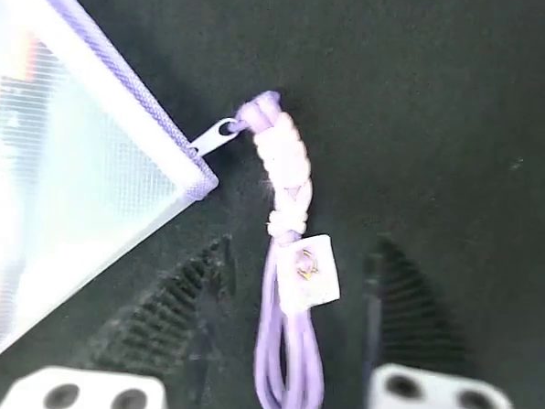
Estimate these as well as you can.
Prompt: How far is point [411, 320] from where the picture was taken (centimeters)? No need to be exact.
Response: ~9 cm

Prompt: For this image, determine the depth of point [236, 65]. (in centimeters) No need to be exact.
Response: ~17 cm

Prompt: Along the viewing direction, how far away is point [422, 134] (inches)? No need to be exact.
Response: ~7 in

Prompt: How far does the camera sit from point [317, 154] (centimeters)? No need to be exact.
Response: ~18 cm

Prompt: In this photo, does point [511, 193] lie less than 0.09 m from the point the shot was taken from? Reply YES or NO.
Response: NO

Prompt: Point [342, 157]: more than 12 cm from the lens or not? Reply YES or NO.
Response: YES

